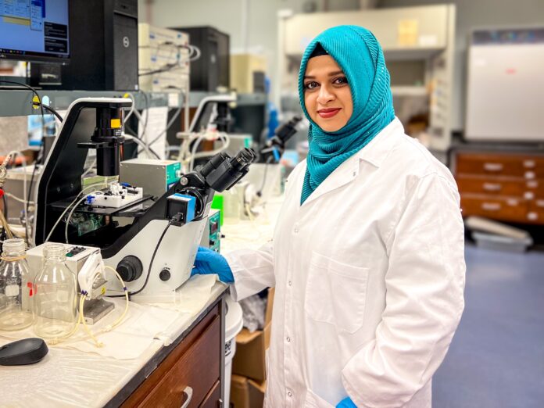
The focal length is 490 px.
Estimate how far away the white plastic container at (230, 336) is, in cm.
167.6
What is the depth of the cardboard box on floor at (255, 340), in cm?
193.7
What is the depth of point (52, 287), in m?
1.139
